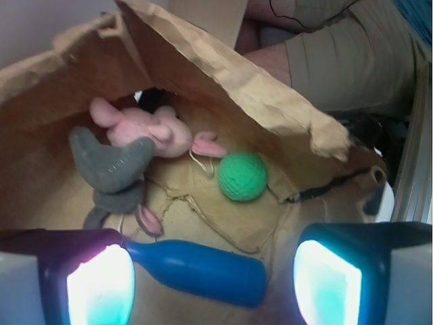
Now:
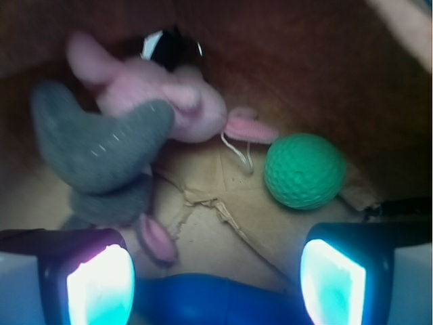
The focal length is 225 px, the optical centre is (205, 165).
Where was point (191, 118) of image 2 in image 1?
[167, 144]
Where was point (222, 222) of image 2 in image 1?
[191, 209]
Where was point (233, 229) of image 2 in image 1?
[198, 214]
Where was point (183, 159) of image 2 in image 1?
[165, 168]
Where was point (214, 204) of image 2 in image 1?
[186, 198]
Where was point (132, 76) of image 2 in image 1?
[129, 122]
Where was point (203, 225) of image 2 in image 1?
[179, 212]
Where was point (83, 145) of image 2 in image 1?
[103, 166]
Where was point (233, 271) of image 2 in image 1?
[198, 240]
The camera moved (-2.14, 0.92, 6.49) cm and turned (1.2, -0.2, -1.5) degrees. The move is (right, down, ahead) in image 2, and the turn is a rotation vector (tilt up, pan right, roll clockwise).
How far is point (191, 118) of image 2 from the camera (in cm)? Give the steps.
Same point in image 1: (167, 144)
Lens distortion: small
Without the rotation = (167, 144) rotated by (-1.2, 0.2, 1.5) degrees = (168, 148)
Disparity in y = 148 - 118 = 30 px
Pixels from centre = 148 - 165 = -17 px
Depth = (focal length · move down - pixels from centre · move ahead) / disparity = (225 · 0.92 - (-17) · 6.49) / 30 = (207 - (-110.33)) / 30 = 317.33 / 30 = 10.6 cm
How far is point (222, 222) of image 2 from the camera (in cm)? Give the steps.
Same point in image 1: (191, 209)
Lens distortion: small
Without the rotation = (191, 209) rotated by (-1.2, 0.2, 1.5) degrees = (191, 214)
Disparity in x = 191 - 222 = -31 px
Pixels from centre = 191 - 205 = -14 px
Depth = (focal length · move right - pixels from centre · move ahead) / disparity = (225 · (-2.14) - (-14) · 6.49) / (-31) = (-481.5 - (-90.86)) / (-31) = -390.64 / (-31) = 12.6 cm
